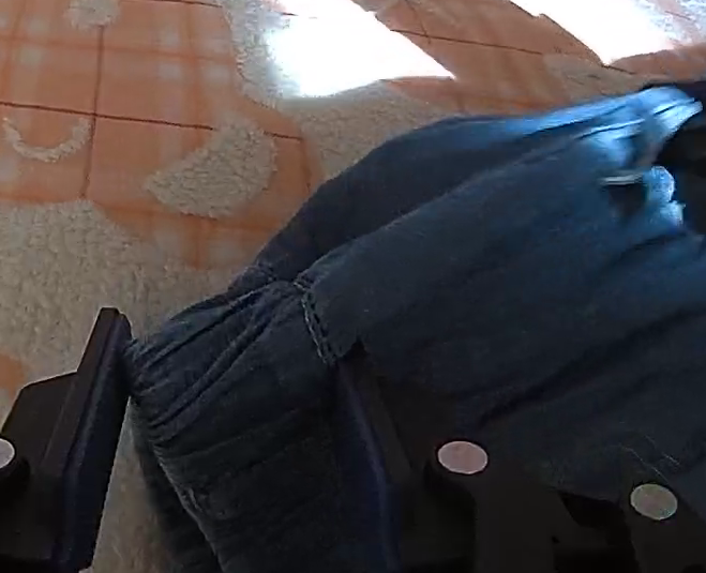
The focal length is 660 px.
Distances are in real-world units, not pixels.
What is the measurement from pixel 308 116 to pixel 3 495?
0.199m

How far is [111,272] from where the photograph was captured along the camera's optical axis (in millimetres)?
187

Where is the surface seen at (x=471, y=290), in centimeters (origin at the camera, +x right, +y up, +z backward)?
(2.7, -0.1, -14.6)

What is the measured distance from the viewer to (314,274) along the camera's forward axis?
137 millimetres

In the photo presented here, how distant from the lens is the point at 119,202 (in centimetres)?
20.1

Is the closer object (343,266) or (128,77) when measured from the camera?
(343,266)

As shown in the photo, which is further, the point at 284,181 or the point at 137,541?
the point at 284,181

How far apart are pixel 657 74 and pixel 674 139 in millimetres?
183

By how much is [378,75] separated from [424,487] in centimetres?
22.0

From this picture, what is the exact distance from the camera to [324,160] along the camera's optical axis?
234 millimetres

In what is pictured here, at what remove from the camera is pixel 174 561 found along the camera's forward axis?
0.148m

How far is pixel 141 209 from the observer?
7.95 inches

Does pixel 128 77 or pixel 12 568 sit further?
pixel 128 77

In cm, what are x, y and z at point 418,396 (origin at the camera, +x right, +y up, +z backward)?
(1.1, -1.8, -10.4)

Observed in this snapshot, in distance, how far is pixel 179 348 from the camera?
13.0cm

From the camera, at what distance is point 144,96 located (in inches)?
9.02

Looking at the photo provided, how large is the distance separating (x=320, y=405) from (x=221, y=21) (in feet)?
0.643

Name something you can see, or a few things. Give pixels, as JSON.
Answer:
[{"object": "pants", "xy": [637, 353]}]
